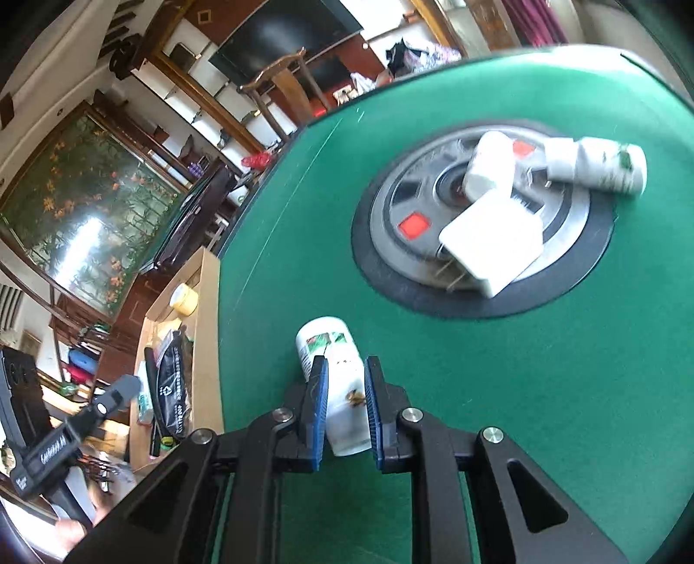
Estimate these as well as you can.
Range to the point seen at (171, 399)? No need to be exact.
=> ~0.21 metres
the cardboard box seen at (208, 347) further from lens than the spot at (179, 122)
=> no
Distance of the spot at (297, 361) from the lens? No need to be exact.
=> ~0.20 metres
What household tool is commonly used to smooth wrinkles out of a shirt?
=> A clothes iron
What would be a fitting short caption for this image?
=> Gripper reaching for a bottle
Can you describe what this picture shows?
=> A black gripper with blue-lined fingers is positioned around a white bottle on a green table, with more white items on a round centerpiece and a cluttered room behind.
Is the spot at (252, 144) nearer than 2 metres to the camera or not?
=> no
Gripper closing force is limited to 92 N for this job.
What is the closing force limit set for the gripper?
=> The closing force limit is 92 N.
